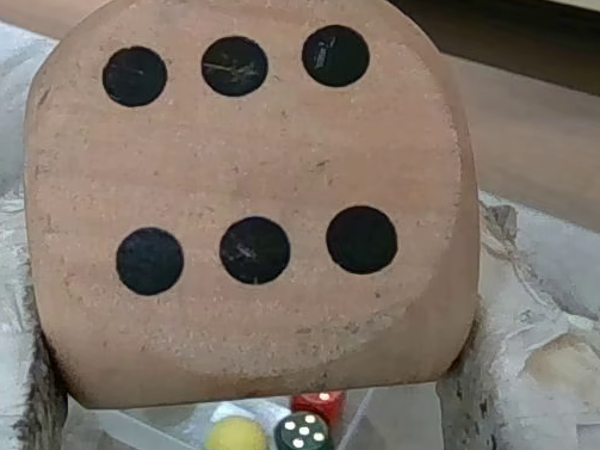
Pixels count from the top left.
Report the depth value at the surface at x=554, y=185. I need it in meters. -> about 1.135 m
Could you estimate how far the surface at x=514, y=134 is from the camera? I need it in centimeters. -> about 122.3 cm
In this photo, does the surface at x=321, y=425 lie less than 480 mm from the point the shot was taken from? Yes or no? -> no
